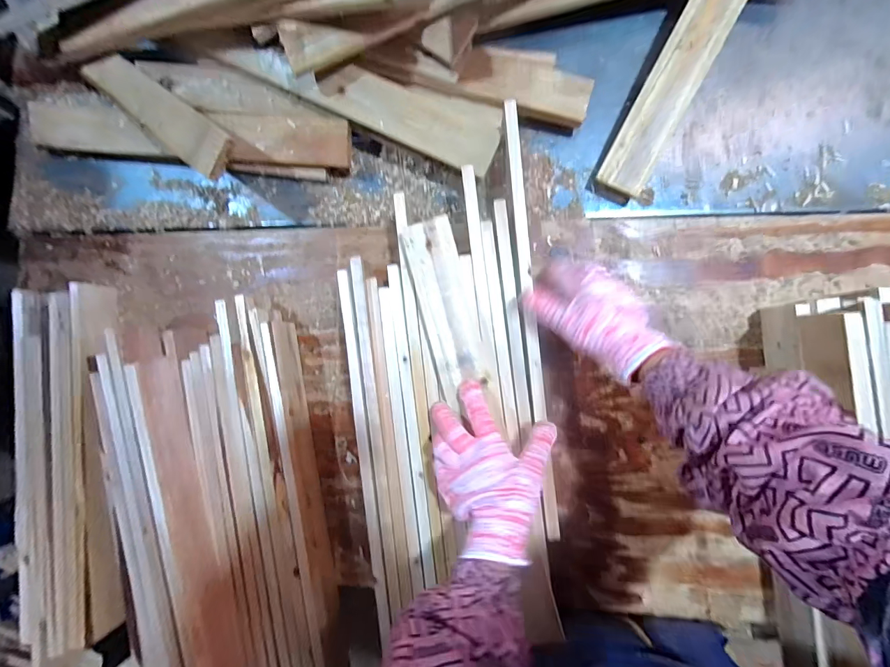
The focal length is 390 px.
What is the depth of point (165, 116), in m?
0.54
